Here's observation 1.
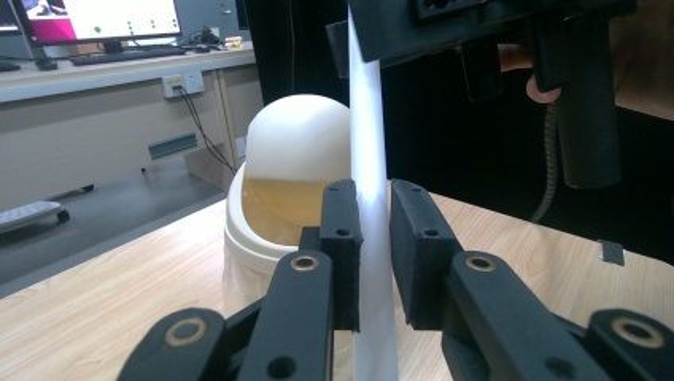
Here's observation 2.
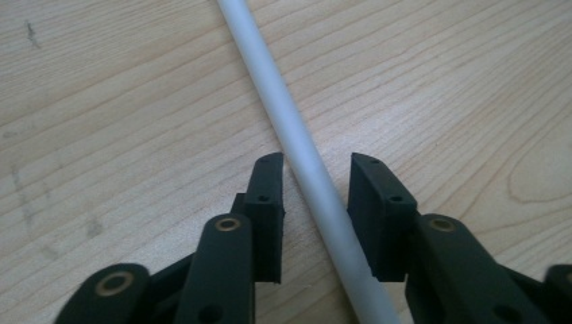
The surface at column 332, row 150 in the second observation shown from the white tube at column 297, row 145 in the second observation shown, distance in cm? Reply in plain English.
Measured in 3D, the distance from the surface at column 332, row 150 in the second observation shown to the white tube at column 297, row 145 in the second observation shown is 1.6 cm.
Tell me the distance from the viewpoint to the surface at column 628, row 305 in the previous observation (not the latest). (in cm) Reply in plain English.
Looking through the camera, the surface at column 628, row 305 in the previous observation (not the latest) is about 36.3 cm away.
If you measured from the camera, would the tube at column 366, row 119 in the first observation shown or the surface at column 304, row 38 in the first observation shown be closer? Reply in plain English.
Between the tube at column 366, row 119 in the first observation shown and the surface at column 304, row 38 in the first observation shown, the one more in the foreground is the tube at column 366, row 119 in the first observation shown.
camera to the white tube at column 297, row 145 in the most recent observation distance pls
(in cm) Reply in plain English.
The camera sees the white tube at column 297, row 145 in the most recent observation at a depth of 11.5 cm.
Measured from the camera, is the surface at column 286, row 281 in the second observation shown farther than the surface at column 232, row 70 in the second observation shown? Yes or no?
no
